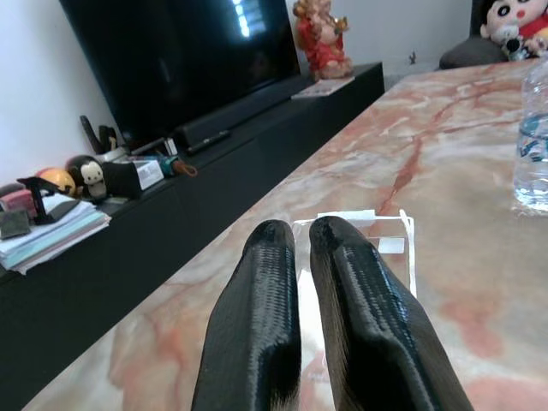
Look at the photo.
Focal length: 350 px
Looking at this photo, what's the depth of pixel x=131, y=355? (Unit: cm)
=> The camera is 24.5 cm from pixel x=131, y=355.
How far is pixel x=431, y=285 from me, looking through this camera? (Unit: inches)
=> About 9.1 in.
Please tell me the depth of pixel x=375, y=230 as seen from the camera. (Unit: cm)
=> Estimated at 29.8 cm.
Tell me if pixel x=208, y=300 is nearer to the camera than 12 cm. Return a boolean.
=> False
